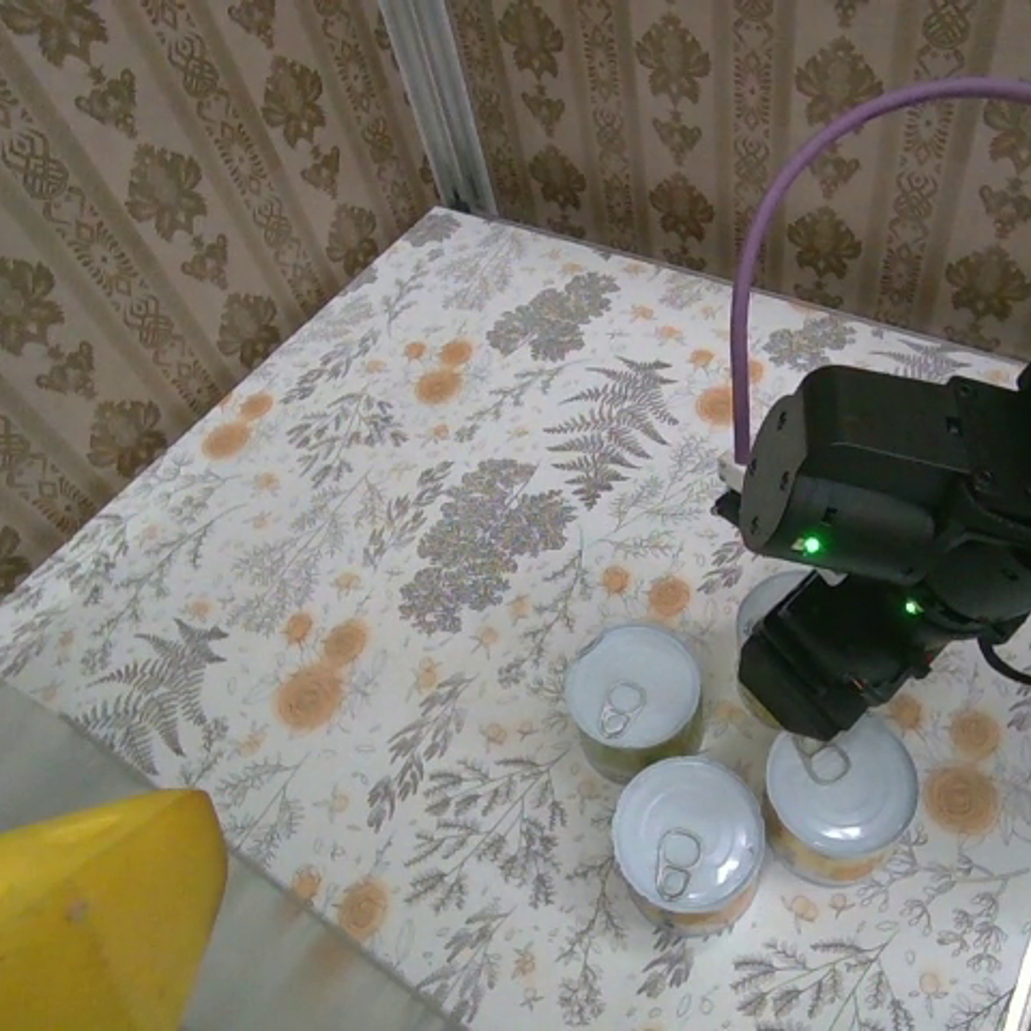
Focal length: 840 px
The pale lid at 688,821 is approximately 7.3 cm in width.
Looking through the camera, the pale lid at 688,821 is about 41.2 cm away.
